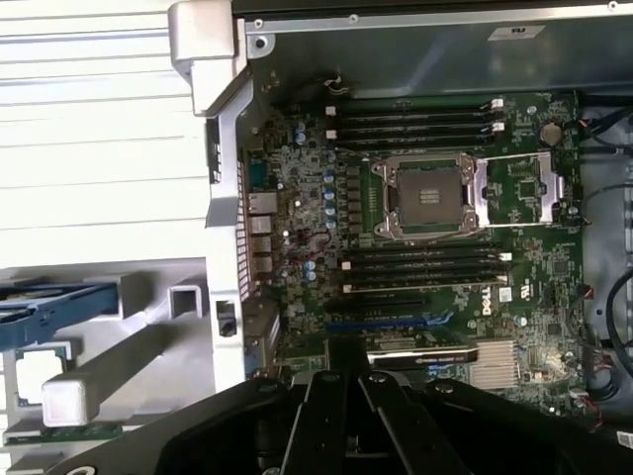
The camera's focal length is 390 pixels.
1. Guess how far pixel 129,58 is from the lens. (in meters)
about 0.369 meters
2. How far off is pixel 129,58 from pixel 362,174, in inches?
about 9.8 inches
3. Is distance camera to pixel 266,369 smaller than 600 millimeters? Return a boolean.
true
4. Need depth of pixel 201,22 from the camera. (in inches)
about 8.0 inches
